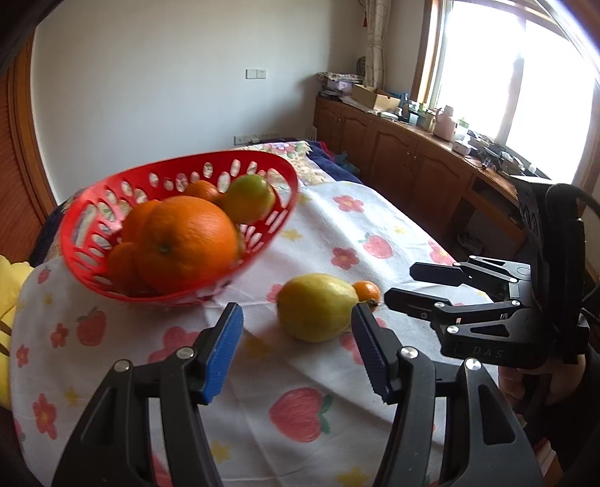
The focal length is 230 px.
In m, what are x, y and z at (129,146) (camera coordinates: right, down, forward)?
(-1.356, -0.822, 1.353)

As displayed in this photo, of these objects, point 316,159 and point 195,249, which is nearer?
point 195,249

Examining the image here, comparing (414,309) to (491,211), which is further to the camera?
(491,211)

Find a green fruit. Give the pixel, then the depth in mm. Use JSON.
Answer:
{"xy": [249, 199], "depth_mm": 213}

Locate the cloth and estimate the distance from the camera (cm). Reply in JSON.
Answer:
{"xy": [285, 375], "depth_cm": 17.7}

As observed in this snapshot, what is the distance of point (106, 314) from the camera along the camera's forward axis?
0.183 metres

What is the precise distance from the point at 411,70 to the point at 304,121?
3.695ft

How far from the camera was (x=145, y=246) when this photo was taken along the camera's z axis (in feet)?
0.397

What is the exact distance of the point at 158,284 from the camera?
0.128 metres

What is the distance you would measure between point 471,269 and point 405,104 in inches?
69.14

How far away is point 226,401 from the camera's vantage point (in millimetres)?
153

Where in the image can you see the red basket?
(94, 221)

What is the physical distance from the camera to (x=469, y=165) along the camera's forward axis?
87.8 centimetres

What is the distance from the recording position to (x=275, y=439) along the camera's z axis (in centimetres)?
13.4

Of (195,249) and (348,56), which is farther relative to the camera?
(348,56)

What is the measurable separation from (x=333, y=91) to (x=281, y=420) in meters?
2.142

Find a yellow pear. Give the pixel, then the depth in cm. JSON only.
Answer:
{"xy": [317, 307], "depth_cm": 17.5}

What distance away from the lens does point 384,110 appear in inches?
53.49

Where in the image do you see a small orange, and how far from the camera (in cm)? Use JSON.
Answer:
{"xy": [368, 291], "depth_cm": 21.4}

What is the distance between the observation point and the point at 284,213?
0.649 ft

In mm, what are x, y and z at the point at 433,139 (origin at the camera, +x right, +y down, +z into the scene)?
(819, -654, 1097)

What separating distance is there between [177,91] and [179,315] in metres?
1.843
